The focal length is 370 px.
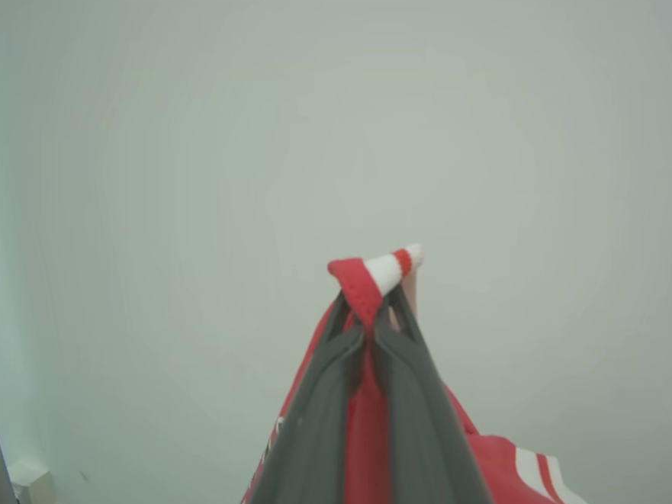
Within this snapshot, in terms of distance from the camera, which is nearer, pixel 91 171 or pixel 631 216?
pixel 631 216

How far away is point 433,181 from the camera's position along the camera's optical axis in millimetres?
398

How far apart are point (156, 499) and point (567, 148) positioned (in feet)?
2.518

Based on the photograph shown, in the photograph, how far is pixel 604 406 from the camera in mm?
370

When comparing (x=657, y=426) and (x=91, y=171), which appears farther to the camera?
(x=91, y=171)

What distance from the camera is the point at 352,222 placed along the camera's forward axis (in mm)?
429

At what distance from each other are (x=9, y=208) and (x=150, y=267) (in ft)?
0.840

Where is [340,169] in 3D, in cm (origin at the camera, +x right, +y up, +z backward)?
(0.6, 9.3, -42.4)

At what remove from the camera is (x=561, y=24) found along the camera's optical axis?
0.338 metres

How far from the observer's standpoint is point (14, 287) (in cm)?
59.7

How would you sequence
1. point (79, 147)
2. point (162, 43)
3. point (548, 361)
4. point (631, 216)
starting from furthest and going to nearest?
1. point (79, 147)
2. point (162, 43)
3. point (548, 361)
4. point (631, 216)

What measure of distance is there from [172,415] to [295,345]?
241mm

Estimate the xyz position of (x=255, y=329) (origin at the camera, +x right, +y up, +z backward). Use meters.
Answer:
(-0.107, -0.103, -0.494)

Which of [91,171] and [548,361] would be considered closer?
[548,361]

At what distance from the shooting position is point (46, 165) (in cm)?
54.0

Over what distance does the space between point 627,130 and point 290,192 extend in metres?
0.357

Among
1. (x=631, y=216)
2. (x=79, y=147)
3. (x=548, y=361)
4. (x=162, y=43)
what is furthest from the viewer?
(x=79, y=147)

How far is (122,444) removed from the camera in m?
0.589

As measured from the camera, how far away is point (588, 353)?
1.218 feet

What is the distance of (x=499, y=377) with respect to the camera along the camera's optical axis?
15.91 inches

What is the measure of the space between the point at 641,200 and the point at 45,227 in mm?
762

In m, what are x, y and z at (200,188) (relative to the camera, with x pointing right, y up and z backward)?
(-0.169, 0.079, -0.479)

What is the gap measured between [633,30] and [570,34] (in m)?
0.055
